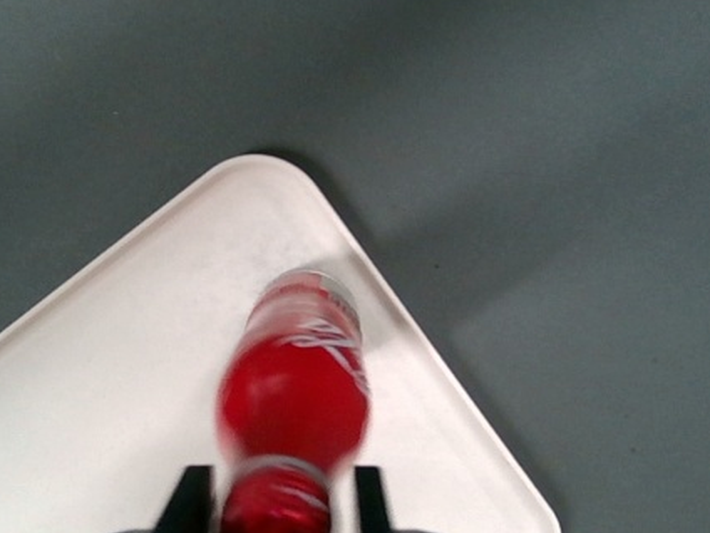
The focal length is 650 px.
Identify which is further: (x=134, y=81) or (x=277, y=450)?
(x=134, y=81)

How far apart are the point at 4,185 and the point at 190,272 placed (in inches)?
3.82

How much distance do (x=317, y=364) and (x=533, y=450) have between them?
0.584 ft

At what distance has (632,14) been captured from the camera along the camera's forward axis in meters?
0.294

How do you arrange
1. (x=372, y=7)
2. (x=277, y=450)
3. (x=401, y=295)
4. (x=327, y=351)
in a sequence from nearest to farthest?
(x=277, y=450) < (x=327, y=351) < (x=372, y=7) < (x=401, y=295)

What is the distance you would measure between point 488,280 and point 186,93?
0.165 meters

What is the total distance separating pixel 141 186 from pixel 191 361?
3.43 inches

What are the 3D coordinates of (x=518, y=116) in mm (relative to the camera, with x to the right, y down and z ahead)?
(73, -68, 299)

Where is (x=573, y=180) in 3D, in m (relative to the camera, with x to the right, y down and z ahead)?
(0.100, -0.040, 0.305)

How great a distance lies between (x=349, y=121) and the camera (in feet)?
0.974

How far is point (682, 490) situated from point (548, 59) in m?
0.224

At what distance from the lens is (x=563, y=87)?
29.8 centimetres

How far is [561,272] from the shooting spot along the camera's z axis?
1.023 feet

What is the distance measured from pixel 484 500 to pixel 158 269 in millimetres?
199

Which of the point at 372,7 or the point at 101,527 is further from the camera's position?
the point at 101,527

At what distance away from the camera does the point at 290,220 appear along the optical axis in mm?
301

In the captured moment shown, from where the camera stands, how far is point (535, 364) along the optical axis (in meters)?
0.319

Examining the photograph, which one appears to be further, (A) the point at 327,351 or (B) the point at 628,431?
(B) the point at 628,431

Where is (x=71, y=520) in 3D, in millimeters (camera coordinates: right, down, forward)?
(-148, 133, 323)

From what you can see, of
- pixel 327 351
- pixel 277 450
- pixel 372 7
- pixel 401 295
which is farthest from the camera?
pixel 401 295

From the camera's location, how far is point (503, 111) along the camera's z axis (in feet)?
0.980

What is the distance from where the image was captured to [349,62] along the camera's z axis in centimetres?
29.3

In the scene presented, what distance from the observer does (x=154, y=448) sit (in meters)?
0.318
